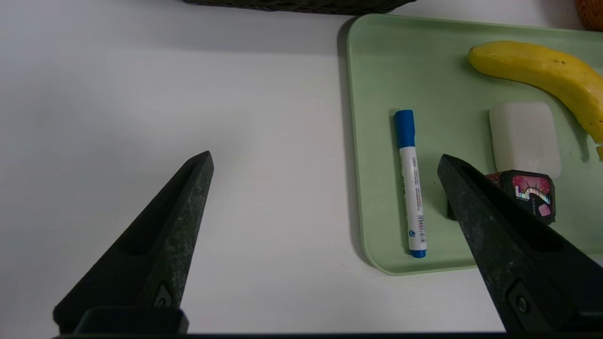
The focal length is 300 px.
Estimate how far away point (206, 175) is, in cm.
11.4
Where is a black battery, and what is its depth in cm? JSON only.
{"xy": [530, 192], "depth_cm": 23.8}
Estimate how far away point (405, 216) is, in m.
0.301
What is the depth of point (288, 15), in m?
0.316
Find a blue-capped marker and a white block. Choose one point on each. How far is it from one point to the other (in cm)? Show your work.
Blue-capped marker: at (410, 184), depth ≈ 29.4 cm
White block: at (523, 136), depth ≈ 31.0 cm
Offset in the image plane ≈ 13.2 cm
Depth offset = 31.0 - 29.4 = 1.6 cm
Total distance = sqrt(offset in the image plane^2 + depth offset^2) = sqrt(13.2^2 + 1.6^2) = 13.3 cm
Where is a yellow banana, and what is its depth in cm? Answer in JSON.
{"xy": [541, 75], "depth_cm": 32.8}
